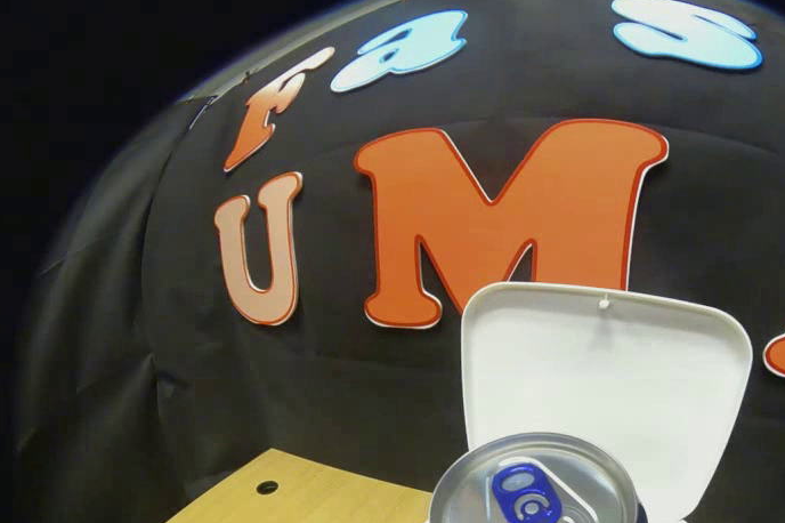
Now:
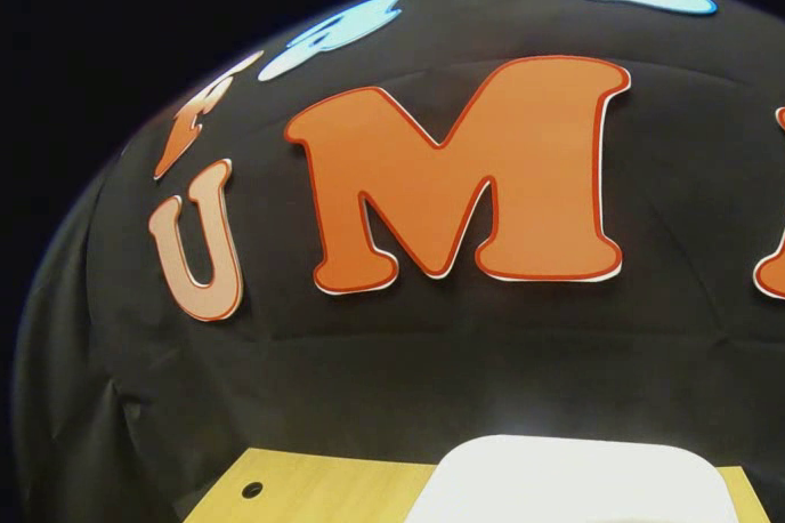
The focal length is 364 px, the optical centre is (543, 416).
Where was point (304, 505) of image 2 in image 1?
[314, 510]
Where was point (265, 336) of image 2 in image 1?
[309, 349]
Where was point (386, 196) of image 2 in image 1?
[439, 244]
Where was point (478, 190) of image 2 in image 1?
[521, 251]
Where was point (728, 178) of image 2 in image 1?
[750, 256]
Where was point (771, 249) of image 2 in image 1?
[783, 329]
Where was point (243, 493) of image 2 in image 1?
[257, 489]
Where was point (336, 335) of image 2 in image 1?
[375, 361]
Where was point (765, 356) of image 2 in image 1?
[769, 429]
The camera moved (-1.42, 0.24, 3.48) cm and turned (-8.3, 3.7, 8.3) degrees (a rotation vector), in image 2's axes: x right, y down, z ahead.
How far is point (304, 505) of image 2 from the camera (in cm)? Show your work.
In image 1: (314, 510)
Lens distortion: too large to triangulate
Depth by eye ≈ 48.2 cm
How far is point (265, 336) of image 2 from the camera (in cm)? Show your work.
In image 1: (309, 349)
Lens distortion: too large to triangulate
Depth by eye ≈ 39.3 cm
